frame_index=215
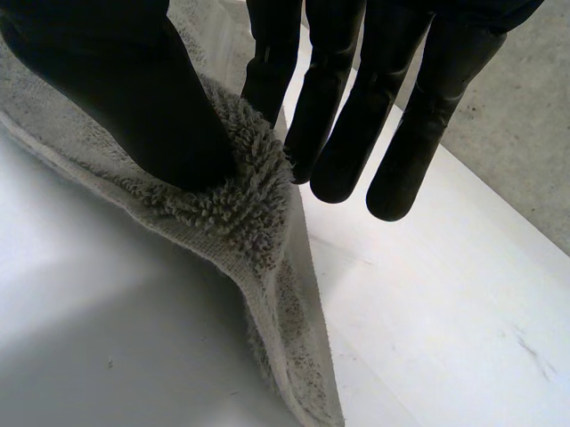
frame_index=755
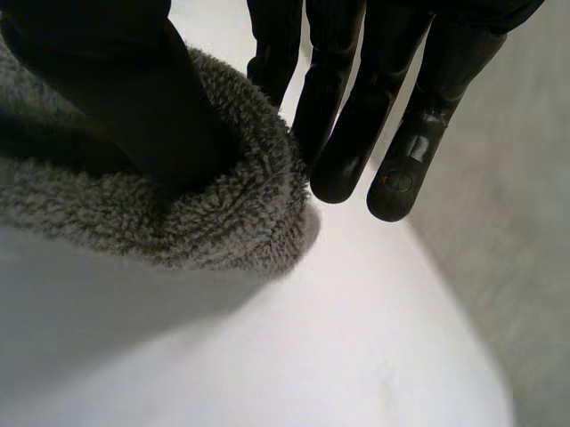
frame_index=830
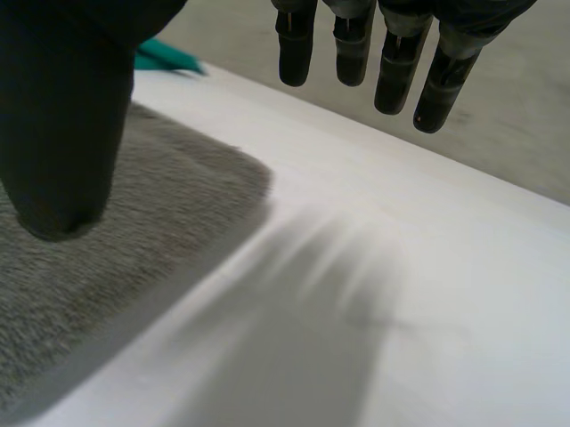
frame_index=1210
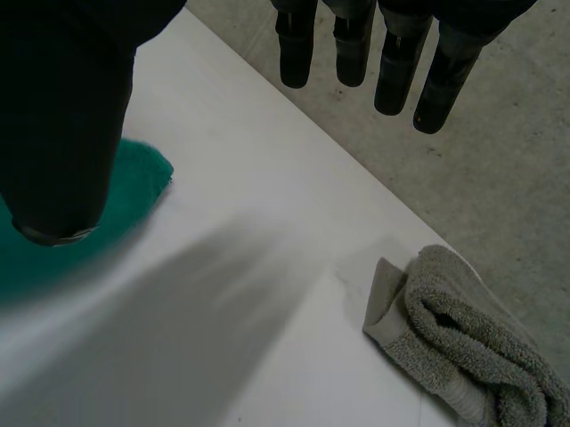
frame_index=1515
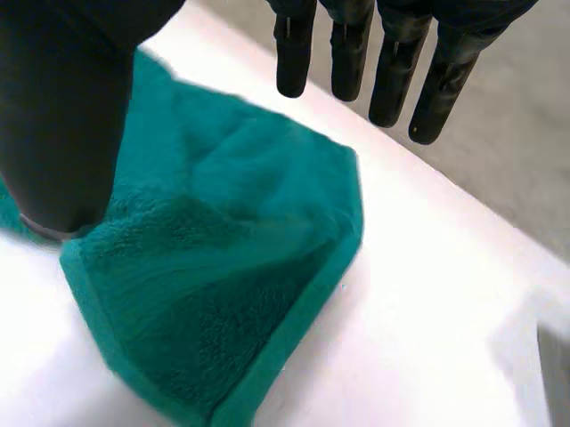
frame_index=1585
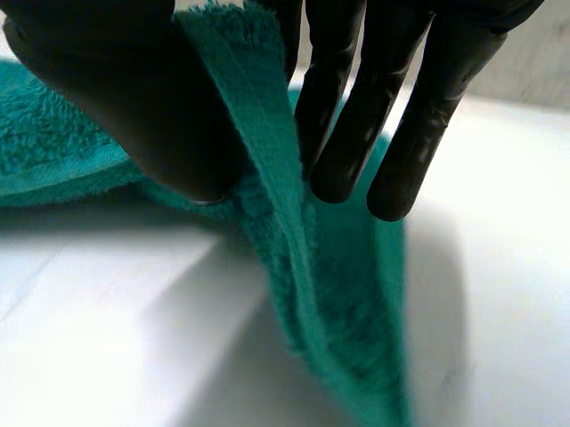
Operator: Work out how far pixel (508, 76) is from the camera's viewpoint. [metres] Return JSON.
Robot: {"estimate_m": 0.516}
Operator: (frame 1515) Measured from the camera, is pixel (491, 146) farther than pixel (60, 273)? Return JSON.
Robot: {"estimate": true}
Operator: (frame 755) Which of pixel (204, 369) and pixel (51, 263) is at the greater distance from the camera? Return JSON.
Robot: {"estimate": "pixel (204, 369)"}
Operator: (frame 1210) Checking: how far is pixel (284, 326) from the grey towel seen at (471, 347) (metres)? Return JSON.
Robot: {"estimate_m": 0.154}
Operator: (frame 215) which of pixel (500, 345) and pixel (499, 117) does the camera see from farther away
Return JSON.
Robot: {"estimate": "pixel (499, 117)"}
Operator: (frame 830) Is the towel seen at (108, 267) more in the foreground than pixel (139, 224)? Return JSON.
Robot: {"estimate": true}
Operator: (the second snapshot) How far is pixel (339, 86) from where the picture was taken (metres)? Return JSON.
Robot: {"estimate_m": 0.140}
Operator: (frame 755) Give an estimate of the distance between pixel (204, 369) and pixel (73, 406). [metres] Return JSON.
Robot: {"estimate_m": 0.064}
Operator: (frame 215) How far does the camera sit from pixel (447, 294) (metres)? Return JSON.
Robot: {"estimate_m": 0.273}
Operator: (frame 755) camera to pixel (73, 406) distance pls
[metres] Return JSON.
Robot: {"estimate_m": 0.141}
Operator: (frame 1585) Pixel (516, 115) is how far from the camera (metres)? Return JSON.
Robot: {"estimate_m": 0.434}
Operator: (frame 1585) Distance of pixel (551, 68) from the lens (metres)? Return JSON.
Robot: {"estimate_m": 0.493}
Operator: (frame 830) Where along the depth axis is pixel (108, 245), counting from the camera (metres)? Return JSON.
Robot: {"estimate_m": 0.209}
